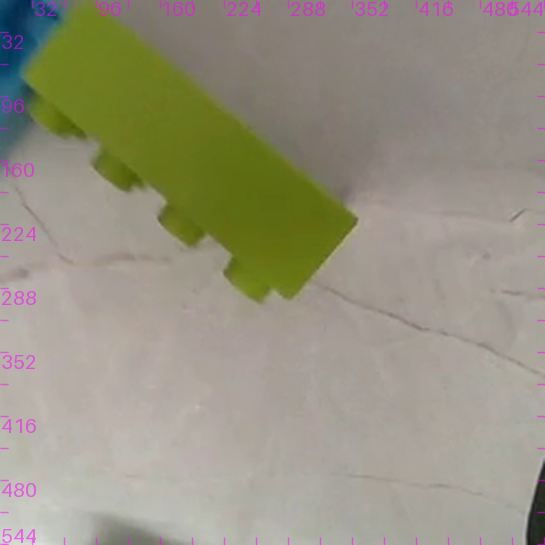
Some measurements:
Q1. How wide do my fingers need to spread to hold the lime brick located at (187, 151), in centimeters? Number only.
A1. 1.9

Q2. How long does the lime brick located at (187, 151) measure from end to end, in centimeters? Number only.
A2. 6.2

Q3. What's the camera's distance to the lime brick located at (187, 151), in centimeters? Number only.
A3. 15.0

